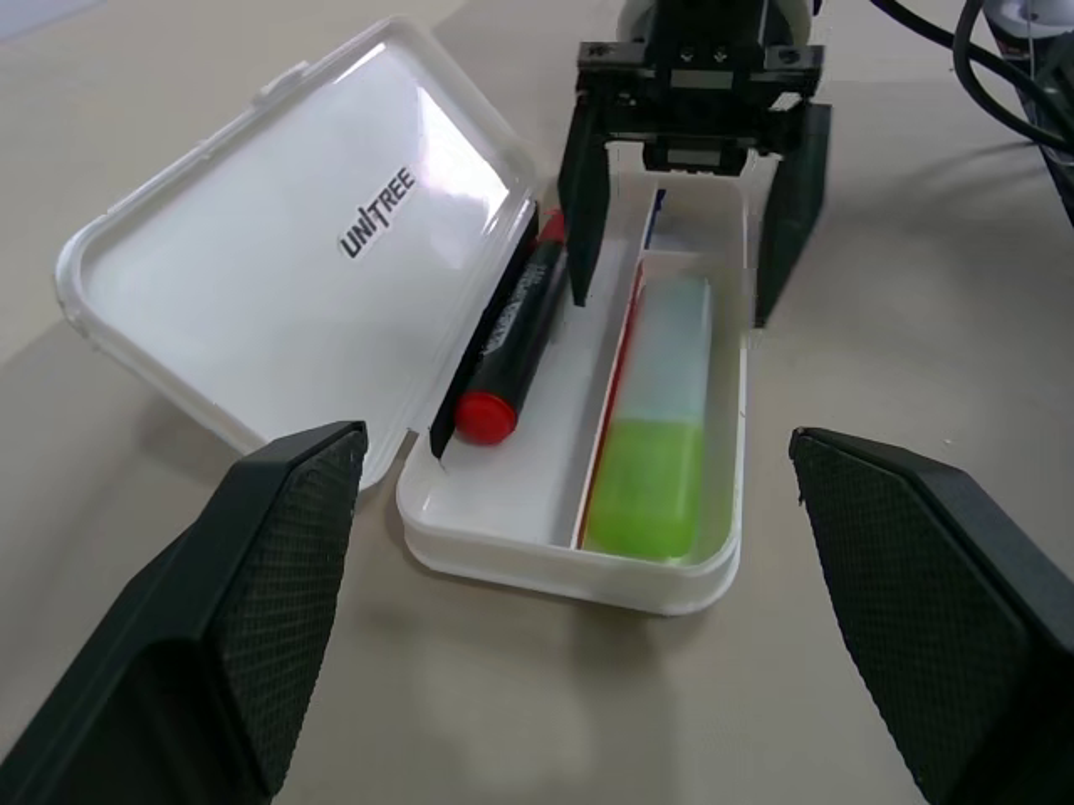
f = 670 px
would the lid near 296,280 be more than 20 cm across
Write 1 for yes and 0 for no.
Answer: 0
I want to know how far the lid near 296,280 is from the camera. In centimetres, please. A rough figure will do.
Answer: 18
